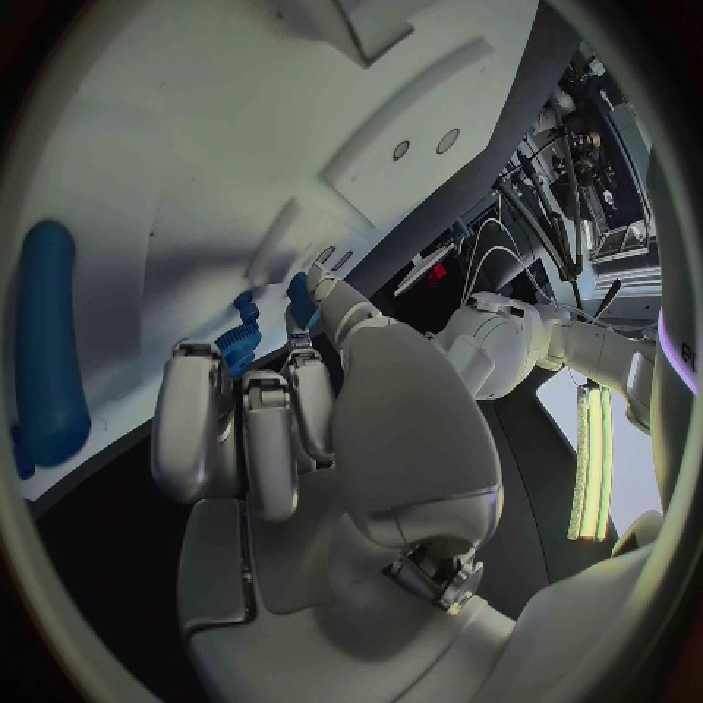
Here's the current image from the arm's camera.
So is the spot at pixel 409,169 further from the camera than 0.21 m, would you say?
No.

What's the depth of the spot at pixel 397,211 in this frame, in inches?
6.7 in.

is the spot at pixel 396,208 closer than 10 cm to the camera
No.

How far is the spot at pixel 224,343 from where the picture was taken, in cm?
14.4 cm.

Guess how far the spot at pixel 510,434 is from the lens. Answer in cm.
152.8 cm.

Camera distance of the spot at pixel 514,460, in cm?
128.5 cm.

